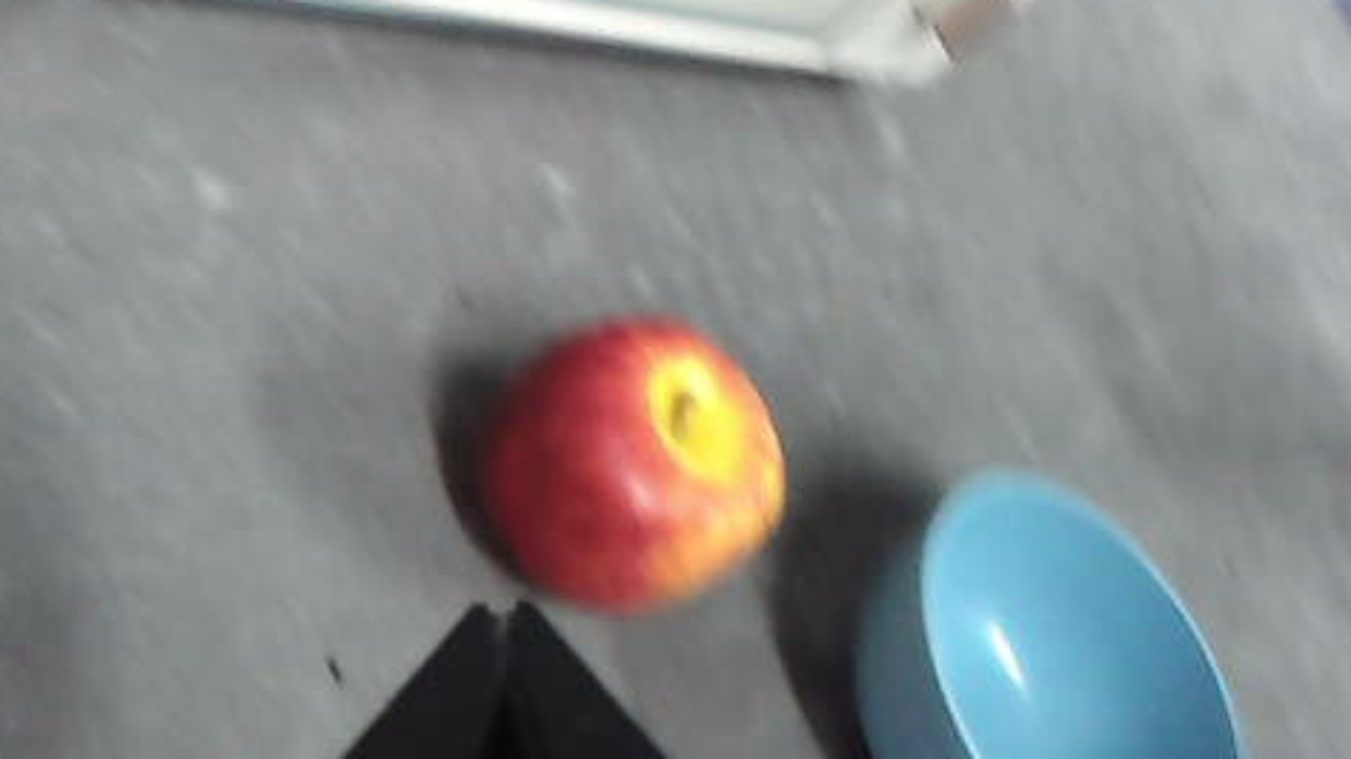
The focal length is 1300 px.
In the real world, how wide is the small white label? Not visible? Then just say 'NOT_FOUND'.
NOT_FOUND
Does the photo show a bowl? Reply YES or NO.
YES
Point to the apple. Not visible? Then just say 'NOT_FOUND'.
column 633, row 462
